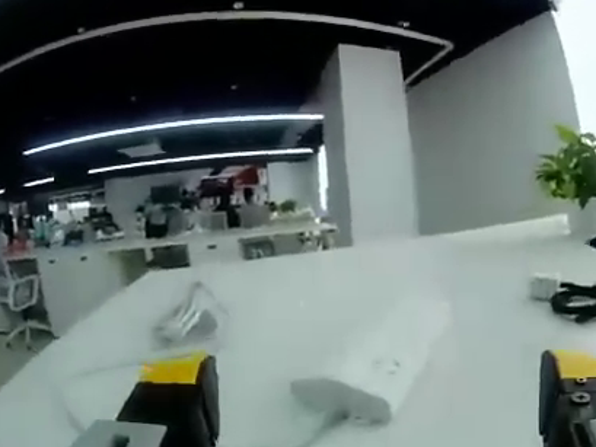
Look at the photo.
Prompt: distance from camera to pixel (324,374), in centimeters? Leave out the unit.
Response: 22.5

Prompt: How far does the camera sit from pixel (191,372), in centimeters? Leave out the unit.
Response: 9.4

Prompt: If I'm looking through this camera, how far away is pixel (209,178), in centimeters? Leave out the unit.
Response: 487.5

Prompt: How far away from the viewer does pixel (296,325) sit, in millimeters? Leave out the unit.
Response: 424

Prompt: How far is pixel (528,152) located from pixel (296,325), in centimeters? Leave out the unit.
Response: 276.5

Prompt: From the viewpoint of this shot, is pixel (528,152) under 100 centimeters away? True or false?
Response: false

